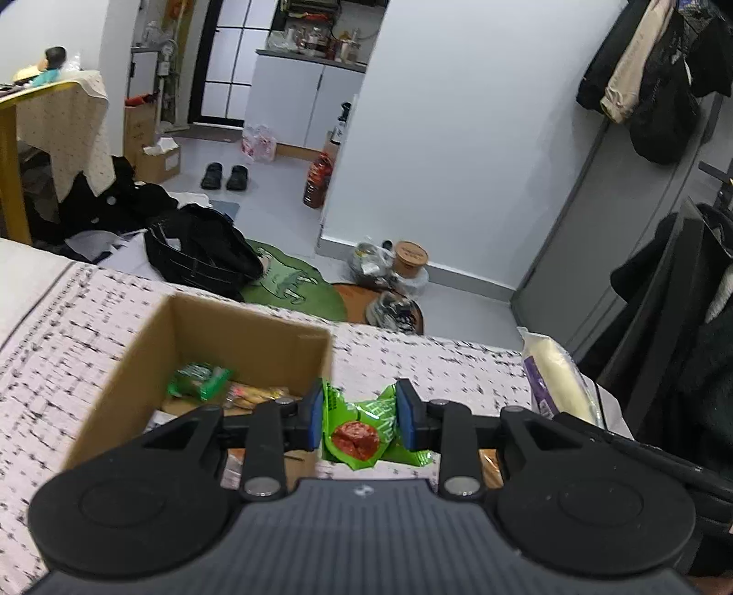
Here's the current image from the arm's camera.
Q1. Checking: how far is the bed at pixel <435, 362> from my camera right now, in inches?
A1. 16 in.

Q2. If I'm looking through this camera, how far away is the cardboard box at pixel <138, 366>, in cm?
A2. 22 cm.

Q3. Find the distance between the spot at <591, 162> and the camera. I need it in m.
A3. 1.06 m.

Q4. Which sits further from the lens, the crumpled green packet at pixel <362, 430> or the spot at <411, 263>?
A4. The spot at <411, 263>.

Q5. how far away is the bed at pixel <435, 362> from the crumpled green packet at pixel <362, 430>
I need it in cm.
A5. 29 cm.

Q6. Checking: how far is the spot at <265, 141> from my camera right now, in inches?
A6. 79 in.

